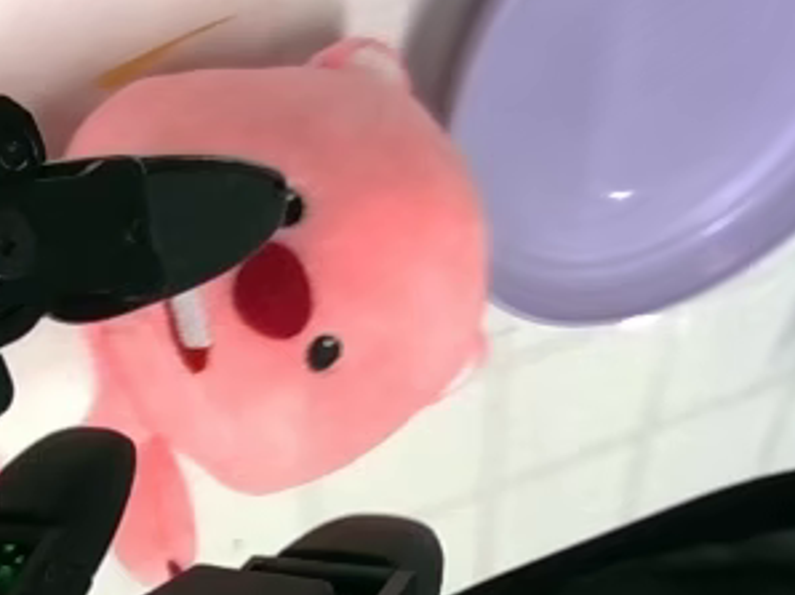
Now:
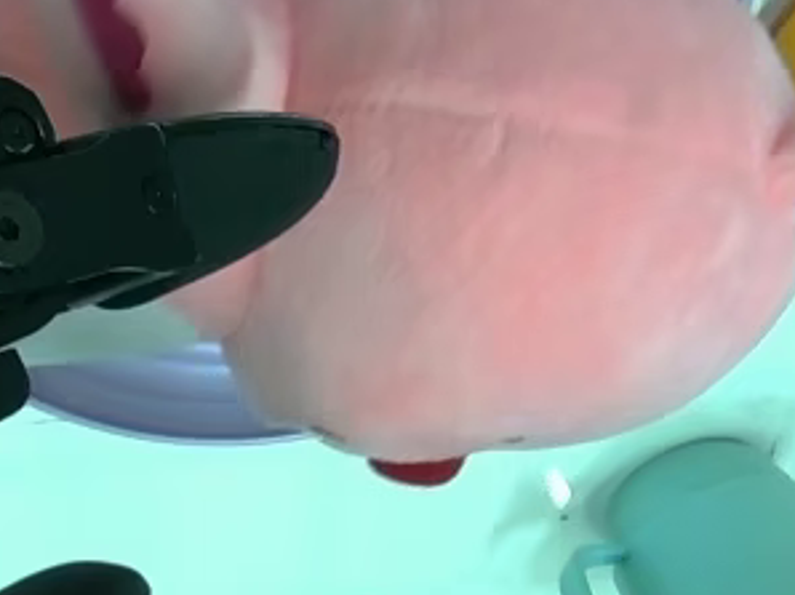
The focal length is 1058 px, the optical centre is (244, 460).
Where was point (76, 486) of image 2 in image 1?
[501, 376]
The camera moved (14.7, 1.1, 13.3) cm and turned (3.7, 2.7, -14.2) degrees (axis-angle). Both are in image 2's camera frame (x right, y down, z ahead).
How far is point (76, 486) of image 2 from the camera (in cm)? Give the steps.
Same point in image 1: (501, 376)
Lens distortion: small
Without the rotation = (501, 376) rotated by (-3.7, -2.7, 14.2) degrees = (453, 503)
Disparity in x = 453 − 76 = 377 px
Pixels from centre = 453 − 244 = 209 px
Depth = (focal length × move right − pixels from centre × move ahead) ÷ disparity = (1058 × 14.7 − 209 × 13.3) ÷ 377 = (15552.6 − 2779.7) ÷ 377 = 12772.9 ÷ 377 = 33.9 cm
